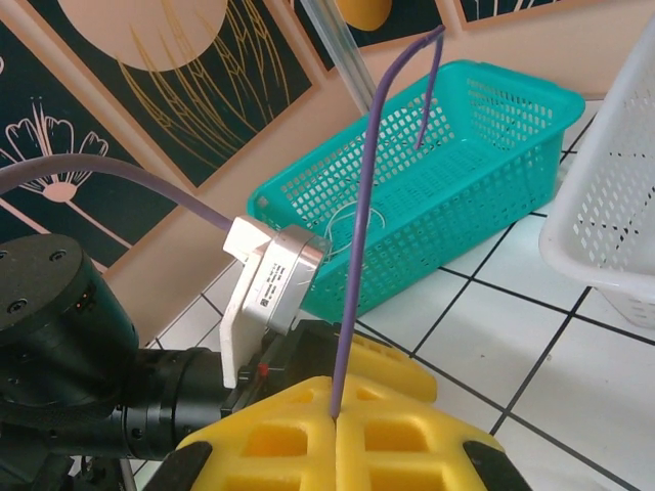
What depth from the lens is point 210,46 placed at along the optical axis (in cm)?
67.6

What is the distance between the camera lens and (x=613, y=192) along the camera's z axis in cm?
31.3

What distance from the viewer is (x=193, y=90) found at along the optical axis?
0.678 m

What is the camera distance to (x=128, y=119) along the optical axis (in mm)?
634

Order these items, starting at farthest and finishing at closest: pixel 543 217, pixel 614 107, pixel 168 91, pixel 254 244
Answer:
pixel 168 91, pixel 543 217, pixel 614 107, pixel 254 244

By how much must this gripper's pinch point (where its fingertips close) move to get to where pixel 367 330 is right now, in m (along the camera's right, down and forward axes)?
(0.042, 0.053, 0.343)

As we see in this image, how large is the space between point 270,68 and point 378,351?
0.659 m

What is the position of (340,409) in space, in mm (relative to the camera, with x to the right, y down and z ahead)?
(2, 29, 74)

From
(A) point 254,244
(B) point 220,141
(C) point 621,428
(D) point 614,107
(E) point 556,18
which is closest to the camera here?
(A) point 254,244

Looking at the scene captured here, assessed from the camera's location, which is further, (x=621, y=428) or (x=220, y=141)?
(x=220, y=141)

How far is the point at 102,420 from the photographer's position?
0.192 metres

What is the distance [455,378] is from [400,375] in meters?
0.147

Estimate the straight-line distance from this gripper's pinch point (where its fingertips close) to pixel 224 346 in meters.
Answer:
0.101

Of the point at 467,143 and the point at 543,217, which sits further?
the point at 467,143

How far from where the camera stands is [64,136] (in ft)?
1.944

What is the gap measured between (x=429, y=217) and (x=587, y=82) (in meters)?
0.348

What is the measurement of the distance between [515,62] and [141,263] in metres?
0.671

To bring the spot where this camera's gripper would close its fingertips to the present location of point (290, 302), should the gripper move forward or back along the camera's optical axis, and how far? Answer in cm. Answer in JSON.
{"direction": "forward", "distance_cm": 8.3}

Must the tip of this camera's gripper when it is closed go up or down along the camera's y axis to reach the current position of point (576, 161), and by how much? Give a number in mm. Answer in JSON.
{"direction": "up", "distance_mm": 101}

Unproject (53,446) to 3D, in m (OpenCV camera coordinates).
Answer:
(-0.138, 0.099, 0.201)

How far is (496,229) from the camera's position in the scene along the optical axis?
0.425 metres

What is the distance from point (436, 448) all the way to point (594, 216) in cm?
29.8

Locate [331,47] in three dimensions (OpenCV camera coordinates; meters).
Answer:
(0.008, -0.396, 0.787)

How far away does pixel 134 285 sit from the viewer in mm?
698

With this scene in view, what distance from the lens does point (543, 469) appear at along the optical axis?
0.890ft

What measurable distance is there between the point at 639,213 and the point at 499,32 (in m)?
0.352
